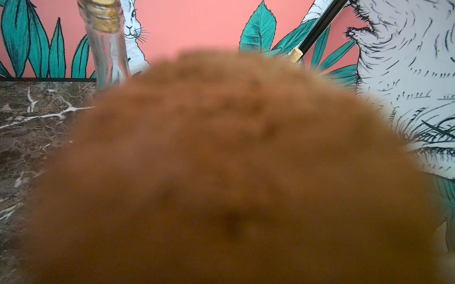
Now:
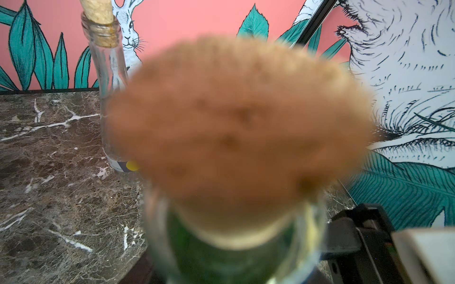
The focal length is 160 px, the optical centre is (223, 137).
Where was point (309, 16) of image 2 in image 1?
[318, 15]
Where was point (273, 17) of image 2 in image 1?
[281, 14]
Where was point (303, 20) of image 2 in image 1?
[311, 19]
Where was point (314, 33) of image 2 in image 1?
[322, 34]
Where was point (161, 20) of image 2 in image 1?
[165, 10]
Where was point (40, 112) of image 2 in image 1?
[33, 101]
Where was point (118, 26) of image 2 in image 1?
[119, 9]
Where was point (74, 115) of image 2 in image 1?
[70, 106]
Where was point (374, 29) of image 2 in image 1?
[385, 32]
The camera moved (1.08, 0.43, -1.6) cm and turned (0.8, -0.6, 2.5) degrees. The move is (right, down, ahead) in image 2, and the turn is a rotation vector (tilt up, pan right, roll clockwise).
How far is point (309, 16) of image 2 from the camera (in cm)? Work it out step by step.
Match in image 1: (318, 15)
Lens distortion: small, but non-square pixels can throw off triangulation
Depth ≈ 62.5 cm
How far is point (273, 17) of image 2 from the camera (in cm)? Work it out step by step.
Match in image 1: (281, 14)
Lens distortion: small, but non-square pixels can throw off triangulation
Depth ≈ 56.7 cm
